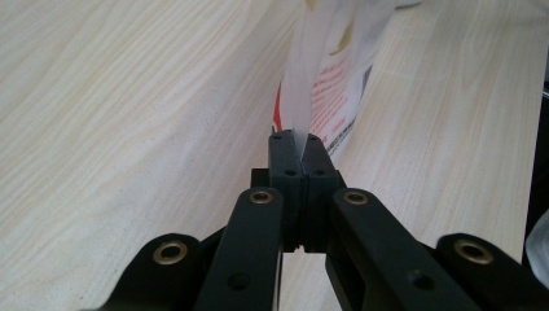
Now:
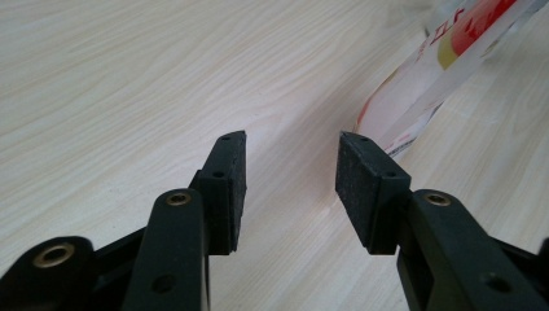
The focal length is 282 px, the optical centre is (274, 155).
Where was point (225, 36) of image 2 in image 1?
[95, 36]
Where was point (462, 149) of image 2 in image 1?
[412, 121]
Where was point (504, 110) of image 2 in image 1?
[450, 60]
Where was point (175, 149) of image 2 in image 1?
[45, 218]
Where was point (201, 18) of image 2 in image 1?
[56, 16]
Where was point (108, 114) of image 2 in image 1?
out of view
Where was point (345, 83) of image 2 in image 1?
[261, 68]
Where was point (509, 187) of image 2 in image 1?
[467, 155]
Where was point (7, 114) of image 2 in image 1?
out of view
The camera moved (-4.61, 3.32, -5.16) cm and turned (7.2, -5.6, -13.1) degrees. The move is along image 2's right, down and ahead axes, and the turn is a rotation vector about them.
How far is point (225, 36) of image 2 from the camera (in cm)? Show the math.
Same point in image 1: (95, 36)
Lens distortion: small
Corrected for the turn = (95, 36) rotated by (-7.2, 5.6, 13.1) degrees = (163, 50)
Parallax in x = 163 − 225 = -62 px
Pixels from centre = 163 − 274 = -111 px
Depth = (focal length × move right − pixels from centre × move ahead) ÷ parallax = (282 × (-4.61) − (-111) × (-5.16)) ÷ (-62) = (-1300.02 − 572.76) ÷ (-62) = -1872.78 ÷ (-62) = 30.2 cm
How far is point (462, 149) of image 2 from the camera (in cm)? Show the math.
Same point in image 1: (412, 121)
Lens distortion: small
Corrected for the turn = (412, 121) rotated by (-7.2, 5.6, 13.1) degrees = (448, 193)
Parallax in y = 193 − 149 = 44 px
Pixels from centre = 193 − 155 = 38 px
Depth = (focal length × move down − pixels from centre × move ahead) ÷ parallax = (282 × 3.32 − 38 × (-5.16)) ÷ 44 = (936.24 − (-196.08)) ÷ 44 = 1132.32 ÷ 44 = 25.7 cm
